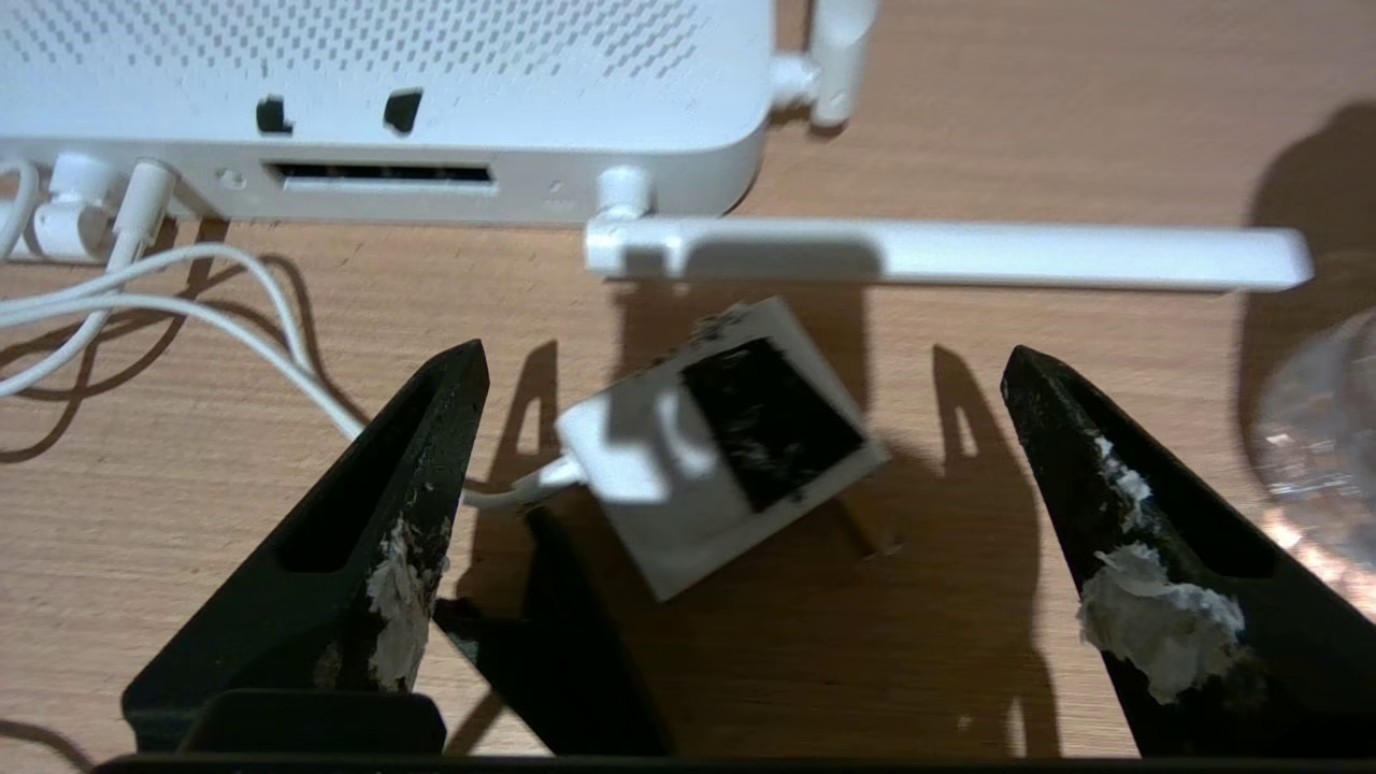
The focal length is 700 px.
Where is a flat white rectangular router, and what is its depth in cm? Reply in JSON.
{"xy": [375, 97], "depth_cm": 15.4}
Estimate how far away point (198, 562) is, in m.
0.157
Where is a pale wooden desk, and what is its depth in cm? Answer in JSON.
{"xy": [161, 506], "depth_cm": 16.1}
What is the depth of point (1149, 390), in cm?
17.0
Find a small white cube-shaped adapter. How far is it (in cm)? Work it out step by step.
Location: (721, 458)
Opposite edges: (605, 512), (830, 369)
Span in the image = √((830 − 605)² + (512 − 369)²) = 267 px
Actual span ≈ 5.5 cm
Distance from the camera = focal length × actual span ÷ span in the image = 700 × 5.5 ÷ 267 = 14.4 cm
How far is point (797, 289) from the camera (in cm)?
17.8
